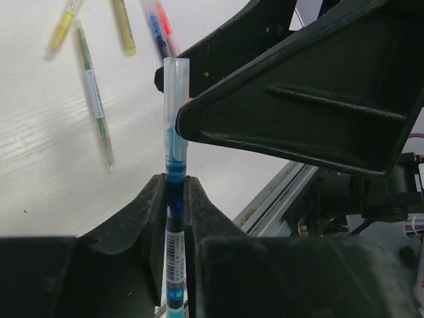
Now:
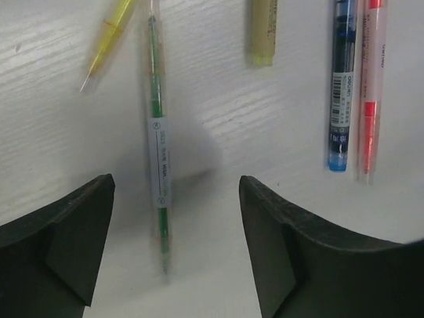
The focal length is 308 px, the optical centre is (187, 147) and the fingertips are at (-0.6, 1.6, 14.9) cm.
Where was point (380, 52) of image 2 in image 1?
[177, 50]
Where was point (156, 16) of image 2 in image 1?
[81, 28]
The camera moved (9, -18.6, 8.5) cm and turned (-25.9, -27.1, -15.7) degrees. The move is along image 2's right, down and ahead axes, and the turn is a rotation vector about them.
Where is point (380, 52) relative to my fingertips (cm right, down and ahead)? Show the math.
Match in image 1: (177, 50)
Lens distortion: small
Corrected for the turn = (177, 50) rotated by (25.9, 27.1, 15.7) degrees = (428, -152)
Parallax in y = -152 - 52 = -204 px
Pixels from centre = -152 - 147 = -299 px
Depth = (focal length * move down - pixels from centre * move ahead) / parallax = (308 * (-18.6) - (-299) * 8.5) / (-204) = (-5728.8 - (-2541.5)) / (-204) = -3187.3 / (-204) = 15.6 cm
Right of the camera ~ 9.9 cm
Down from the camera ~ -4.9 cm
Offset = (right, down, depth) - fingertips = (9.9, -4.9, 15.6) - (-0.6, 1.6, 14.9) = (10.5, -6.5, 0.7) cm
Between the fingers? no
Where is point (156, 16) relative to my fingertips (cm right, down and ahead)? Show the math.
Match in image 1: (81, 28)
Lens distortion: small
Corrected for the turn = (81, 28) rotated by (25.9, 27.1, 15.7) degrees = (294, -190)
Parallax in y = -190 - 16 = -206 px
Pixels from centre = -190 - 147 = -337 px
Depth = (focal length * move down - pixels from centre * move ahead) / parallax = (308 * (-18.6) - (-337) * 8.5) / (-206) = (-5728.8 - (-2864.5)) / (-206) = -2864.3 / (-206) = 13.9 cm
Right of the camera = (x - centre x) * depth / focal length = (156 - 187) * 13.9 / 308 = -1.4 cm
Down from the camera = (y - centre y) * depth / focal length = (16 - 147) * 13.9 / 308 = -5.9 cm
Offset = (right, down, depth) - fingertips = (-1.4, -5.9, 13.9) - (-0.6, 1.6, 14.9) = (-0.8, -7.5, -1.0) cm
Between the fingers? no
